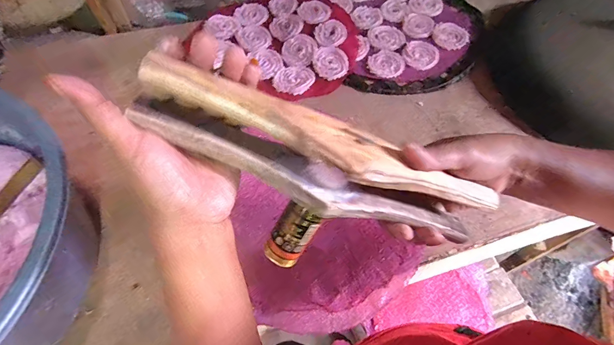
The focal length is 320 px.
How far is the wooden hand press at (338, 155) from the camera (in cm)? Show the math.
Endpoints: (146, 54), (493, 209)
Physical size ≈ 27.9 cm
Apparent size = √((493 - 146)² + (209 - 54)²) = 380 px
Depth = focal length × physical size / apparent size = 320 × 27.9 / 380 = 23.5 cm
